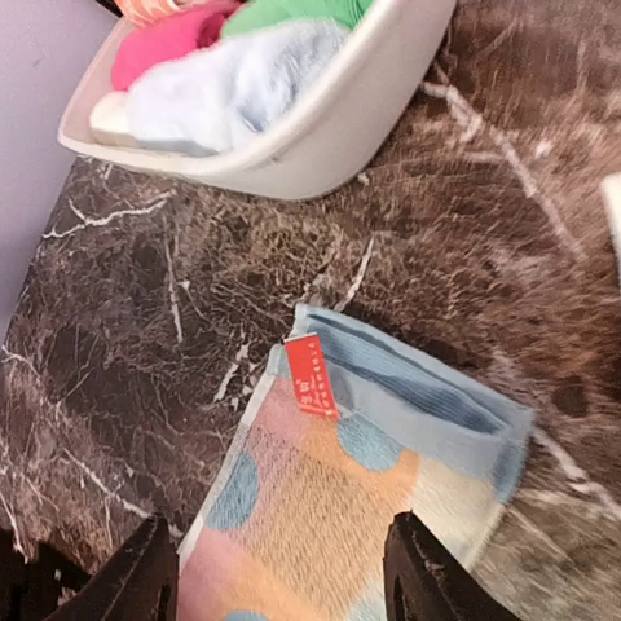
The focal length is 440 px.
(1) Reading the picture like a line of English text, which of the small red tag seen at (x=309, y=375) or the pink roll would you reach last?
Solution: the small red tag
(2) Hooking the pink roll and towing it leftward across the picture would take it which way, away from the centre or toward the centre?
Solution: away from the centre
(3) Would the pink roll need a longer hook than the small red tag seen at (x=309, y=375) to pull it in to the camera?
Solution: yes
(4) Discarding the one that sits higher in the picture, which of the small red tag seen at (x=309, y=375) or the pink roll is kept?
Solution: the small red tag
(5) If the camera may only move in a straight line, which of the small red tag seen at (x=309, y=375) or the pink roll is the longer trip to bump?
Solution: the pink roll
